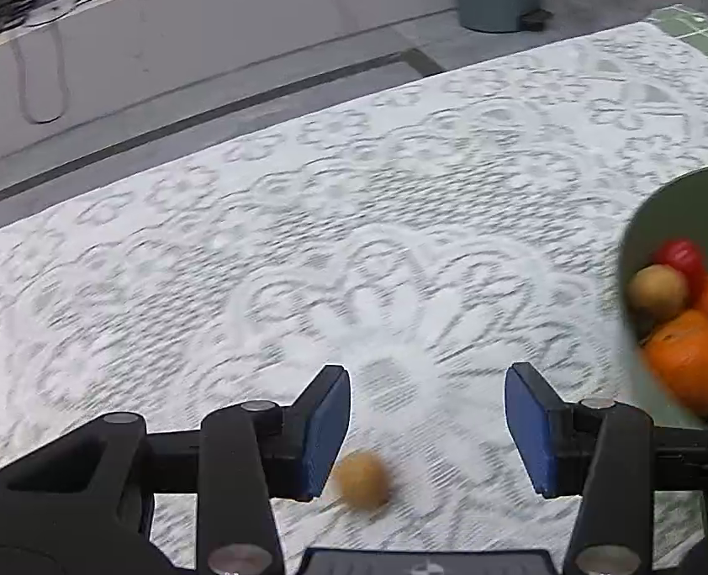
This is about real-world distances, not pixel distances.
Question: Please estimate how far point (x=507, y=244) lies from point (x=314, y=34).
Answer: 1435 mm

Question: Please estimate how far point (x=294, y=516) lies from point (x=453, y=474).
Answer: 78 mm

Question: Please estimate how far point (x=413, y=496) lies from point (x=653, y=375).
Answer: 128 mm

Question: Guess how far point (x=314, y=34) is from the lens.
Answer: 1643 mm

Question: What distance is point (x=507, y=244) from the camera at?
Answer: 392 mm

Question: Where along the depth axis is point (x=294, y=516), counting from the camera?
Answer: 285 mm

